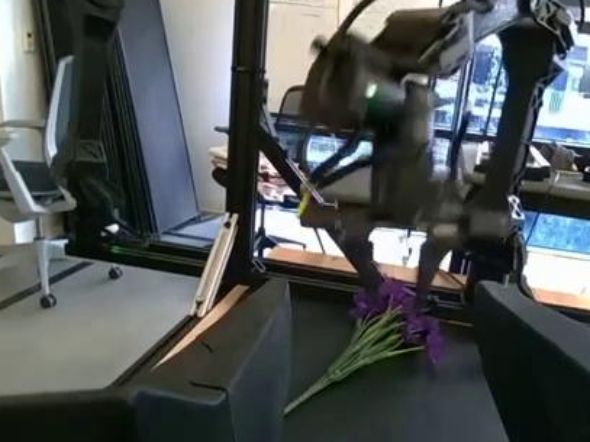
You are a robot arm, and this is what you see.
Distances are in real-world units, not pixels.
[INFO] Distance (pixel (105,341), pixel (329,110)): 2.07 m.
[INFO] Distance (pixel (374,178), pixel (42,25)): 3.06 m.
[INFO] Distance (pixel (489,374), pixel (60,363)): 2.19 m.
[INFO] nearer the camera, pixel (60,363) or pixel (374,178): Pixel (374,178).
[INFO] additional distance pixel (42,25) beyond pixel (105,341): 0.70 m.
